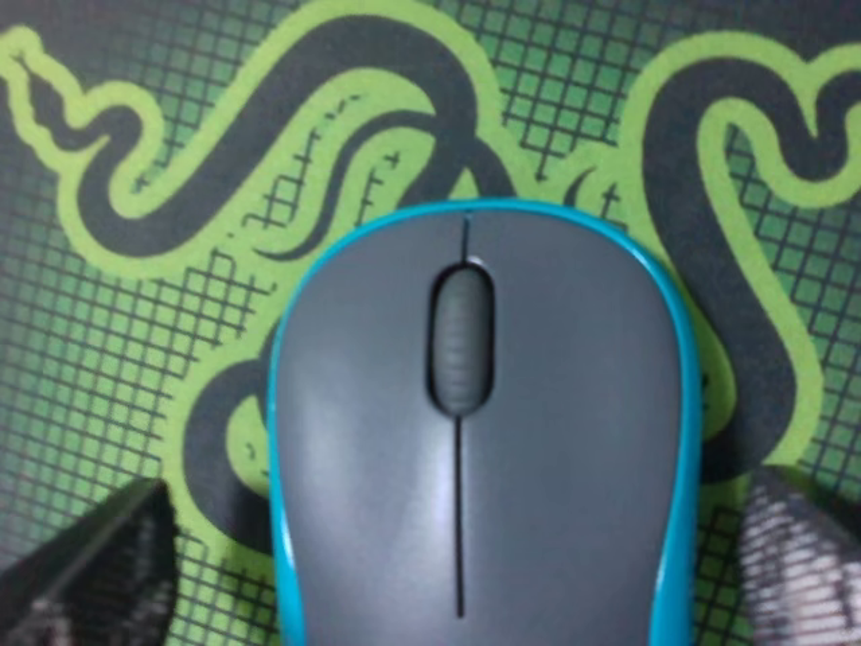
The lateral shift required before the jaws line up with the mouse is 0.1 inches right.
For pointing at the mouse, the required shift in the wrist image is up.
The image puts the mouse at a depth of 4.0 inches.
